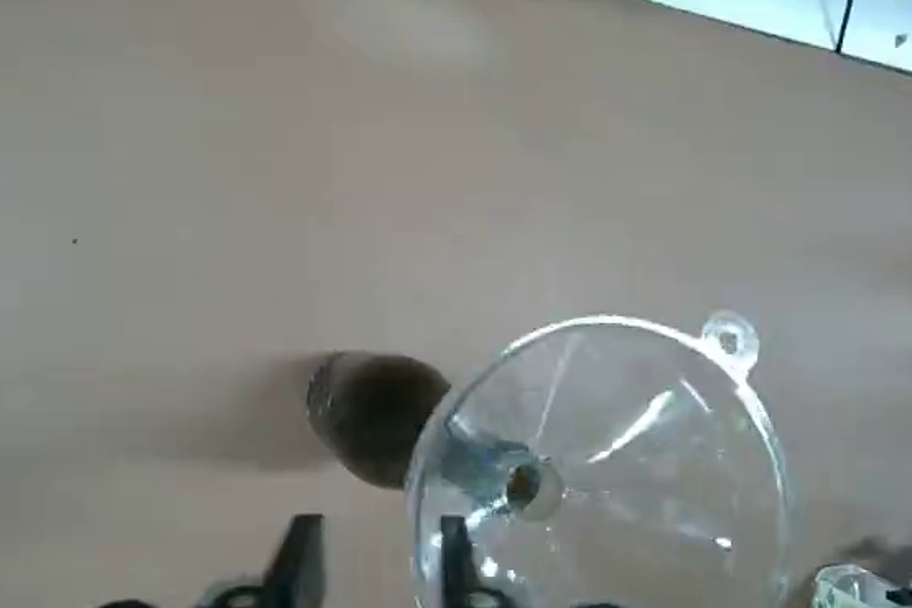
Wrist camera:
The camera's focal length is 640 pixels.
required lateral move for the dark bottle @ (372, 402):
Left.
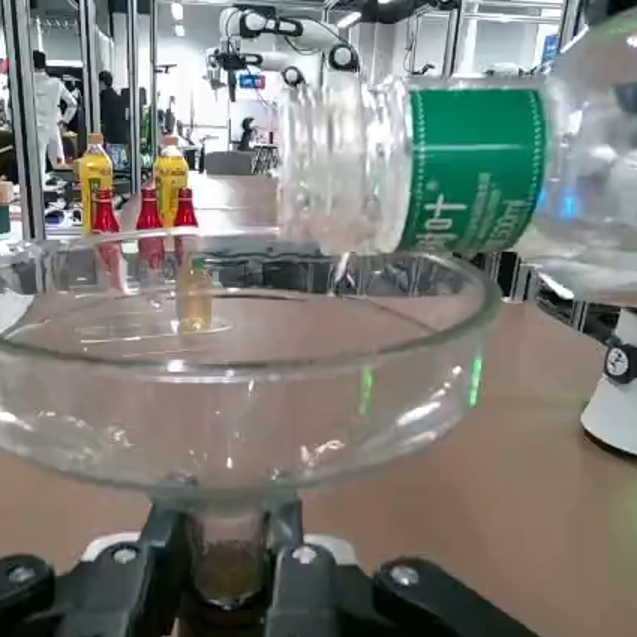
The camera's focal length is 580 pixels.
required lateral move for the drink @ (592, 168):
Right.
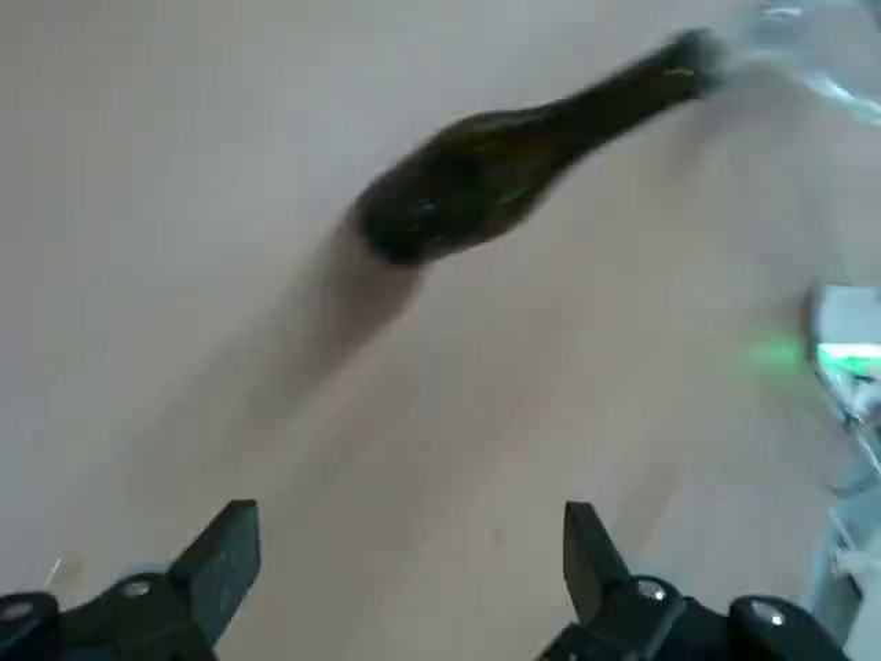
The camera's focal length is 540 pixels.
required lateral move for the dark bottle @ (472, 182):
Right.
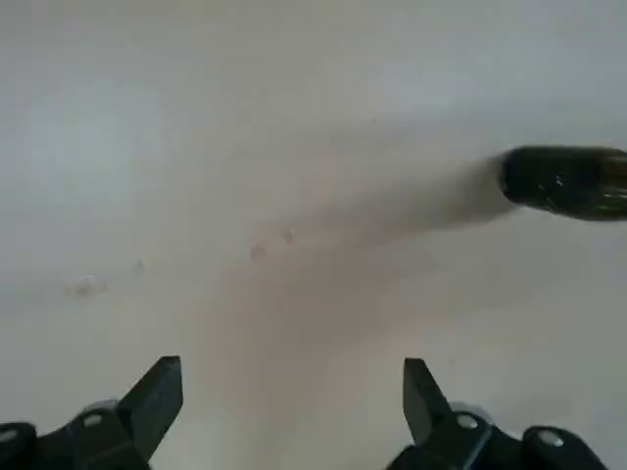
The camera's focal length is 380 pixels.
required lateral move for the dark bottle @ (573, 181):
Right.
